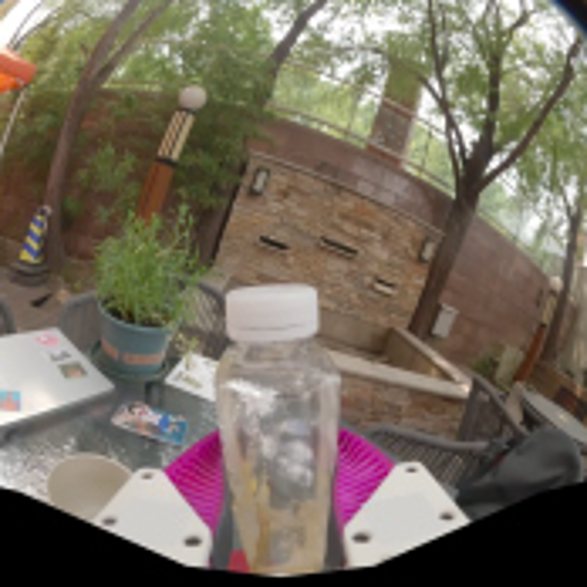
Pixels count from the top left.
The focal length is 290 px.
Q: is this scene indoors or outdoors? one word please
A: outdoors
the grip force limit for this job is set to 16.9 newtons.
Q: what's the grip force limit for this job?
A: the grip force limit is 16.9 newtons.
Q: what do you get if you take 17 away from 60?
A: it's 43
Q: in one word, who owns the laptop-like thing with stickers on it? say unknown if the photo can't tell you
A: unknown
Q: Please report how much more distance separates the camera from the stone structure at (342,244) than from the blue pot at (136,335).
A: By about 2.98 metres.
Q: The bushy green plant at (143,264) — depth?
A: The depth is 0.41 metres.
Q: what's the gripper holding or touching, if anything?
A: a clear bottle with a white cap
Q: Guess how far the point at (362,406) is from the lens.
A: Close to 1.82 metres.
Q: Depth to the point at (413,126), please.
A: Roughly 3.26 metres.
